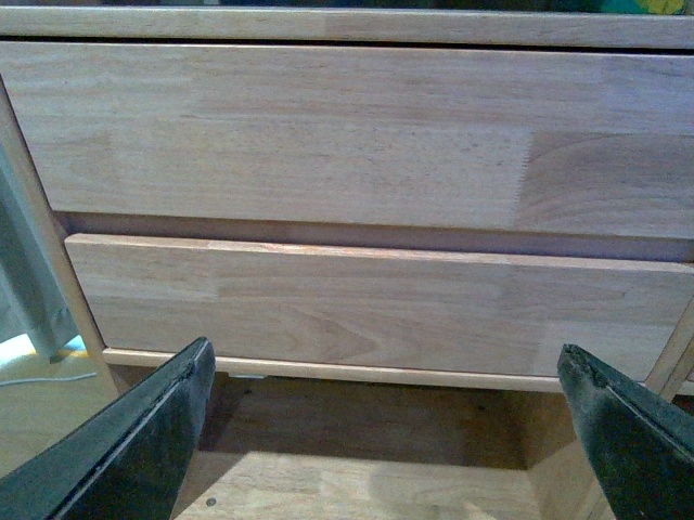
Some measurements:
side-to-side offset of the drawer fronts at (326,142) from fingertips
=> Should be 0.023 metres to the left.
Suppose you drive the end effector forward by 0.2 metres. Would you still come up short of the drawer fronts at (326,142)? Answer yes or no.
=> Yes.
